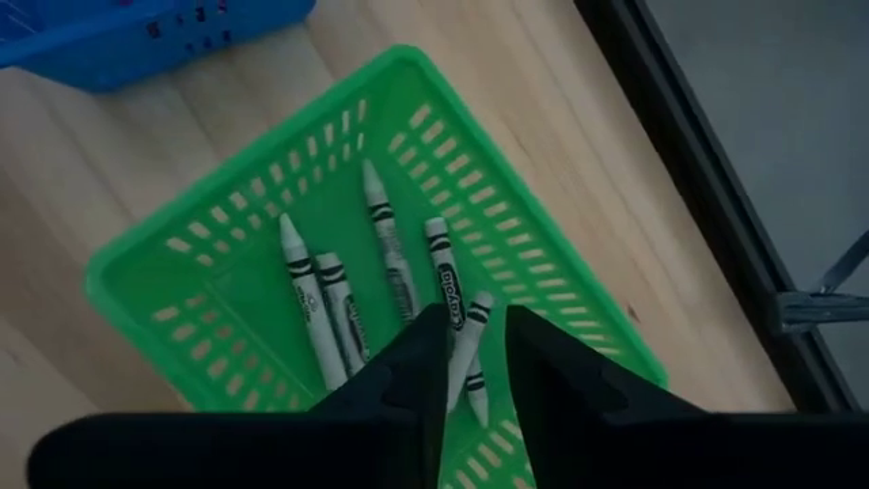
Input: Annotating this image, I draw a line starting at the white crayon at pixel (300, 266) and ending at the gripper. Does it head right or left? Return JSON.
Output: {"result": "right"}
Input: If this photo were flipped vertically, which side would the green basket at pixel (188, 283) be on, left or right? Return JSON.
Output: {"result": "left"}
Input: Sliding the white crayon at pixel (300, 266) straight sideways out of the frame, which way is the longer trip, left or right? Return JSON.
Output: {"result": "right"}
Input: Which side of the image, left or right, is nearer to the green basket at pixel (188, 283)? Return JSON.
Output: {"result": "left"}
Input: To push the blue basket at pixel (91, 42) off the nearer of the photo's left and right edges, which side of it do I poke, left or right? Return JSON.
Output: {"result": "right"}
